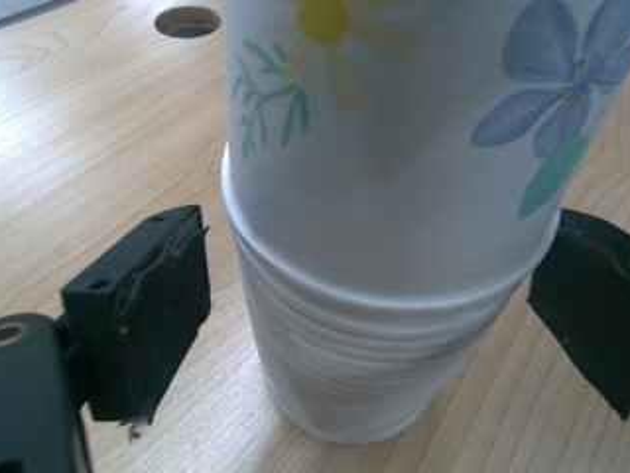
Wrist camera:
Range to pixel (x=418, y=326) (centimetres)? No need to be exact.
about 7 cm
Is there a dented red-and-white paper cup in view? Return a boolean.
false
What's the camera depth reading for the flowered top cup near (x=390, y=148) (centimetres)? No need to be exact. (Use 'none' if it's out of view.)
about 5 cm
